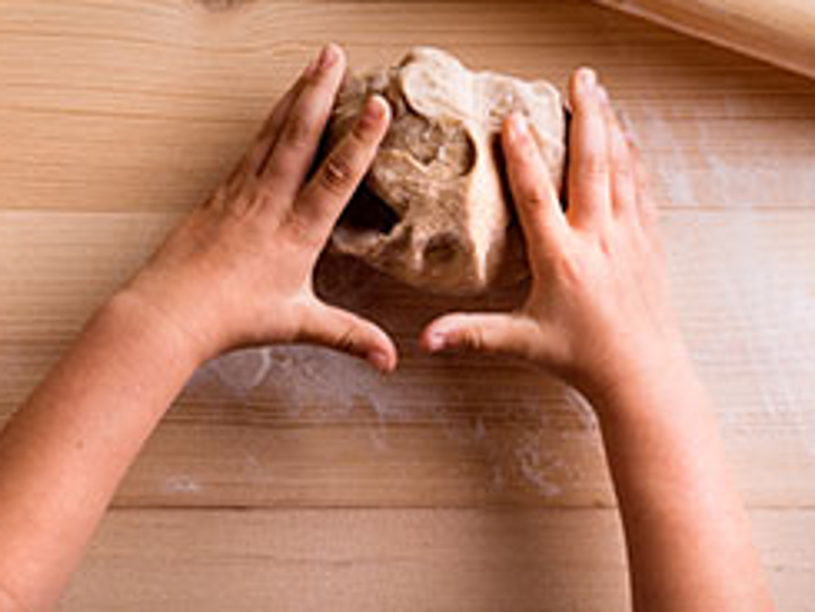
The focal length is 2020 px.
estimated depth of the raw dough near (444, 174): 81.4 cm.
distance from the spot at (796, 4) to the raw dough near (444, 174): 16.3 cm.
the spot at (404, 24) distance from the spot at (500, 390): 16.5 cm.
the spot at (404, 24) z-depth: 89.0 cm.
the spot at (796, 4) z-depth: 84.1 cm.
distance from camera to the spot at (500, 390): 87.5 cm.
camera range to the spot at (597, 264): 84.5 cm.
